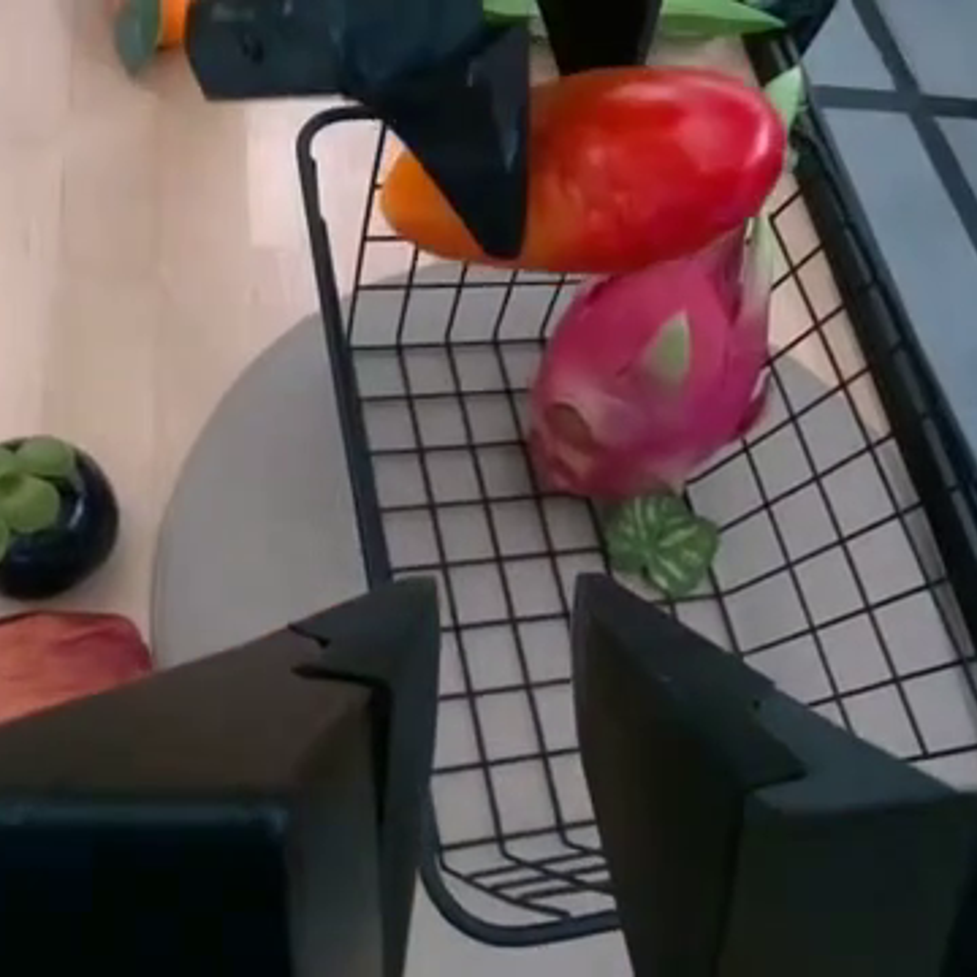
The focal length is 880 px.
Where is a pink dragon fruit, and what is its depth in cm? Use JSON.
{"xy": [647, 394], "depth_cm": 34.8}
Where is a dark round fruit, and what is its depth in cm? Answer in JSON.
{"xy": [55, 554], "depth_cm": 32.0}
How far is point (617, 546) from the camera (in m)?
0.403
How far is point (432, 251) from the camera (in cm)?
28.7
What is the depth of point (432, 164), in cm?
24.0
